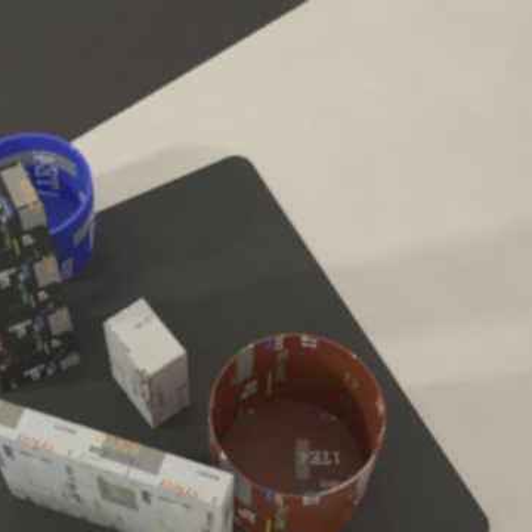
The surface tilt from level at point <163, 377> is 89°.
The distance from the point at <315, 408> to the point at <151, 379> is 101 mm.
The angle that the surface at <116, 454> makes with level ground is 0°.
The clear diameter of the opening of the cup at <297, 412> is 80 mm.
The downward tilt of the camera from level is 59°.
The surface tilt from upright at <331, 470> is 90°.
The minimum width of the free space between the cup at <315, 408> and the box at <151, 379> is 24 mm.
